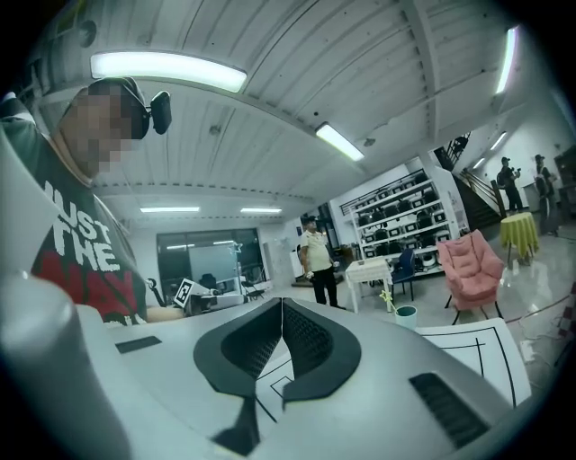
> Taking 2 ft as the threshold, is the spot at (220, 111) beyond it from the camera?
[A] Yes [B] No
[A] Yes
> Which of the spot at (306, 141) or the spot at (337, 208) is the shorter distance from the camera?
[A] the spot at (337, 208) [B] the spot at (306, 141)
[B] the spot at (306, 141)
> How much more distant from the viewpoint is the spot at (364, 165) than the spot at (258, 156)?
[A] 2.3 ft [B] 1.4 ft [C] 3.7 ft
[A] 2.3 ft
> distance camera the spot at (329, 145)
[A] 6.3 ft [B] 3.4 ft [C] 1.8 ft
[A] 6.3 ft
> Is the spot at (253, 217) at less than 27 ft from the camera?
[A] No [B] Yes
[B] Yes
